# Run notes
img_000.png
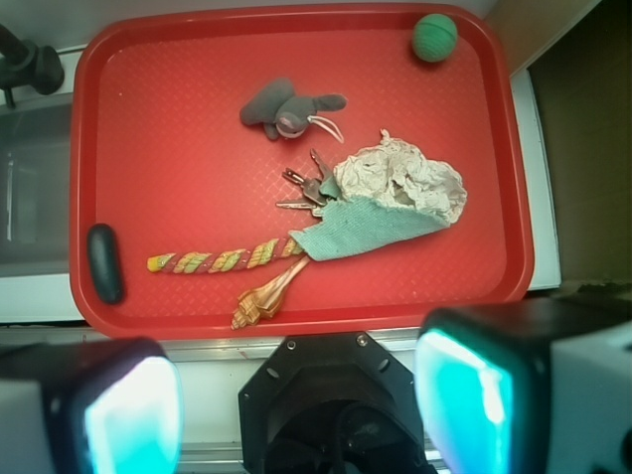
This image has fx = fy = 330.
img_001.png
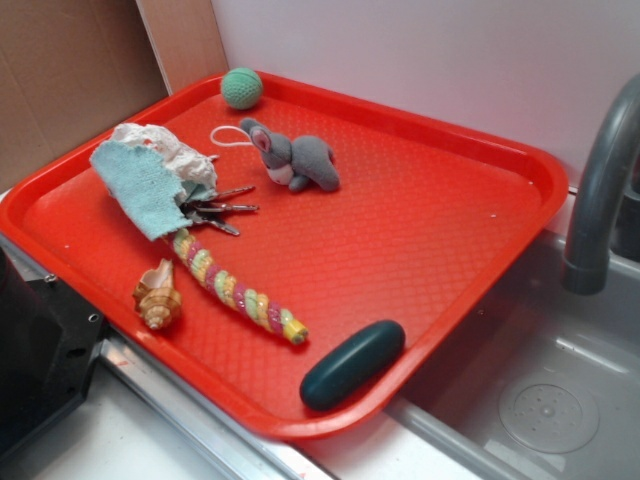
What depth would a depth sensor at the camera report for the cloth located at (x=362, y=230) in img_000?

Looks like 28.7 cm.

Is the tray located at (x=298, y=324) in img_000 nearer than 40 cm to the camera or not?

yes

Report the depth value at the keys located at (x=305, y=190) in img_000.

30.0 cm.

